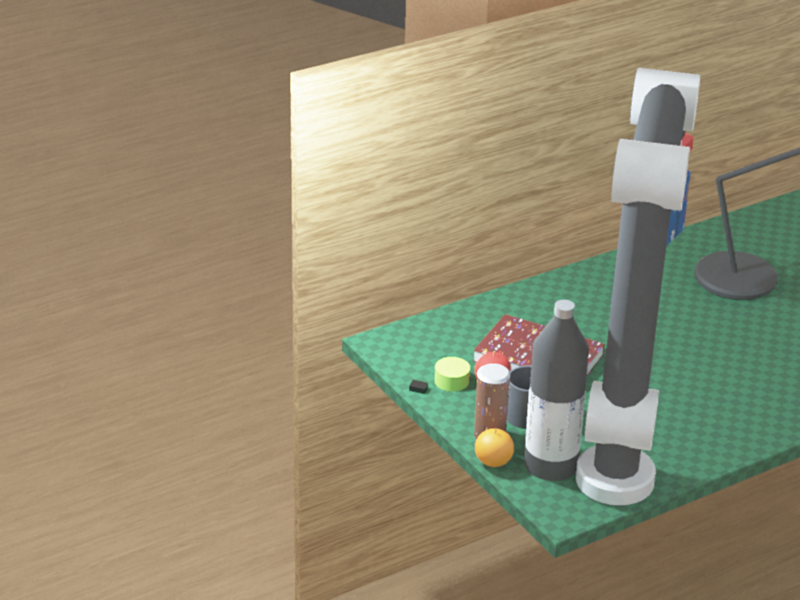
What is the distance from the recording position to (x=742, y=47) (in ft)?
12.62

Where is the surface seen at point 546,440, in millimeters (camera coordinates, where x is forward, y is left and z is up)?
(3075, -233, -223)

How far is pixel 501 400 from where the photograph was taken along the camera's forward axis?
313.9 centimetres

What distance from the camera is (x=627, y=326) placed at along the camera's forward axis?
2946mm

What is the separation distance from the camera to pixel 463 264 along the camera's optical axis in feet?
12.21

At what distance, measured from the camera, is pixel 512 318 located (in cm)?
346.8

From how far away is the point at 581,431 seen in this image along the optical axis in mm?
3105

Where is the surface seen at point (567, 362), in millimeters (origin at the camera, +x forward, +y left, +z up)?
(2990, -259, -97)

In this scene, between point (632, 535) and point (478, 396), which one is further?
point (632, 535)

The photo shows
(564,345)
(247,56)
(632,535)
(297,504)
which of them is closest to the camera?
(564,345)

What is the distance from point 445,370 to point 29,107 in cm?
280.1

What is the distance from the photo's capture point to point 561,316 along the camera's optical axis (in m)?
2.98

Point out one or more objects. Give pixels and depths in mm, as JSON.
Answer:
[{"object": "can", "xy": [491, 399], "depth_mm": 3134}, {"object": "cap", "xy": [452, 374], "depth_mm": 3305}]

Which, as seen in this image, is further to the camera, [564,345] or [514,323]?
[514,323]

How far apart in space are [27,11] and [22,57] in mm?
339

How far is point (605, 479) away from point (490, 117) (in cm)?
81.7

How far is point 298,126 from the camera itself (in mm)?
3340

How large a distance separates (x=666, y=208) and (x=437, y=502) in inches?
51.67
